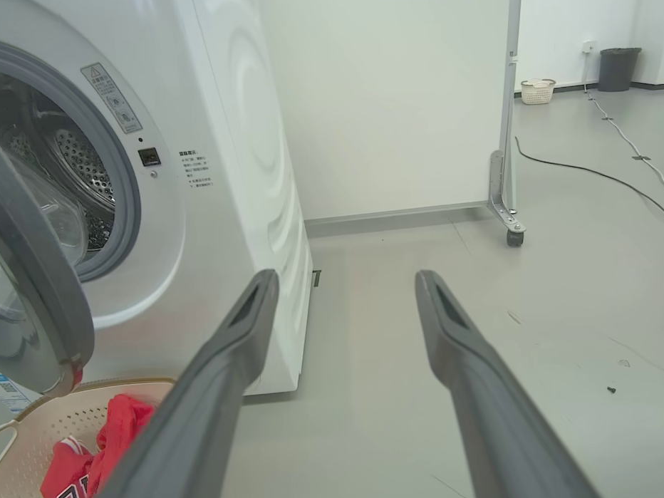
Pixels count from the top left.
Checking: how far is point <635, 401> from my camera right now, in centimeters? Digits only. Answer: 48.2
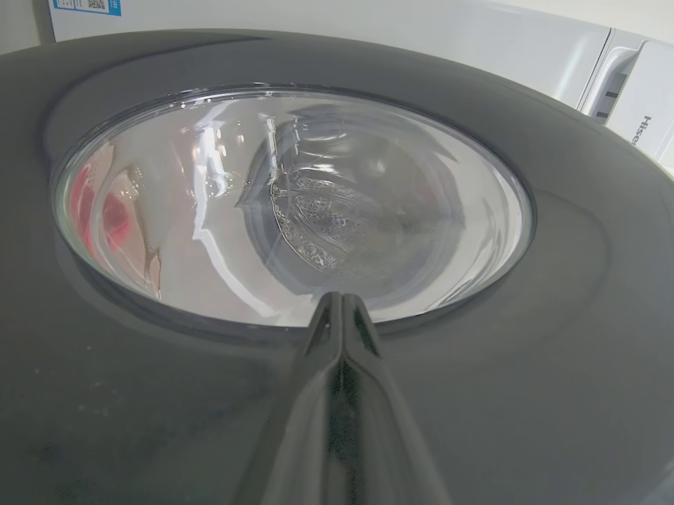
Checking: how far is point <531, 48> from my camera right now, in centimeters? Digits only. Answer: 37.1
